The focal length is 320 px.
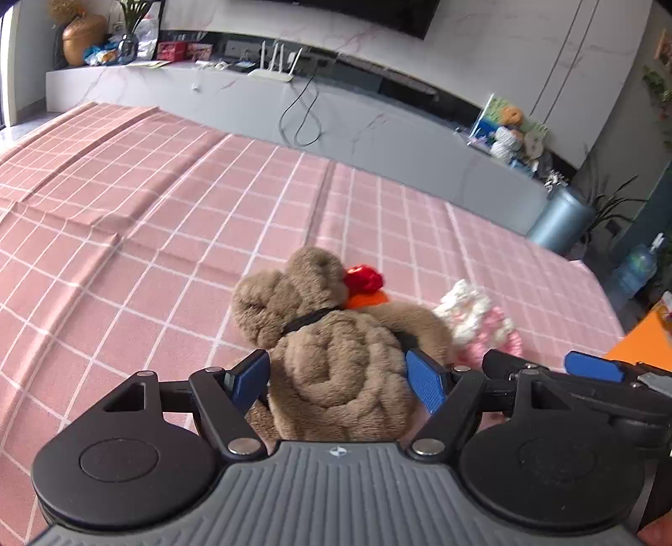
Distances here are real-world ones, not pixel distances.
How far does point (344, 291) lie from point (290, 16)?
162.2 cm

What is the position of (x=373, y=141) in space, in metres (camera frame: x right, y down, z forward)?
(0.161, -0.630, 1.311)

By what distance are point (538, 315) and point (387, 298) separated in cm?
24.7

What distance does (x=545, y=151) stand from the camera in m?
1.356

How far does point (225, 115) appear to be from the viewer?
50.18 inches

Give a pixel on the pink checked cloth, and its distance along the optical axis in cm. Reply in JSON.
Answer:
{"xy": [147, 234], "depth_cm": 24.4}

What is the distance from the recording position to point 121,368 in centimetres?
16.1

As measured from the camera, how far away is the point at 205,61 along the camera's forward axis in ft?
4.113

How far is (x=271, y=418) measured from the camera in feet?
0.491

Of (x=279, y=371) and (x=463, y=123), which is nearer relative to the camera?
(x=279, y=371)

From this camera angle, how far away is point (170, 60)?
1.195 meters

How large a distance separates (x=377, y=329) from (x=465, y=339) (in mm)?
84

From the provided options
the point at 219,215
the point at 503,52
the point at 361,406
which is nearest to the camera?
the point at 361,406

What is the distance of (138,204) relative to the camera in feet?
0.873

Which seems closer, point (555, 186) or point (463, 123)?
point (555, 186)

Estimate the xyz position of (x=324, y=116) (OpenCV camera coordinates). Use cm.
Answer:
(-5.7, -72.9, 125.4)

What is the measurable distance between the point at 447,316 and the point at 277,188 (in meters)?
0.241

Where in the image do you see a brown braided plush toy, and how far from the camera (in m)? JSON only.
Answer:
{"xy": [336, 357], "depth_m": 0.153}

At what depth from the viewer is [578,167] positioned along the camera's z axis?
1.377 metres
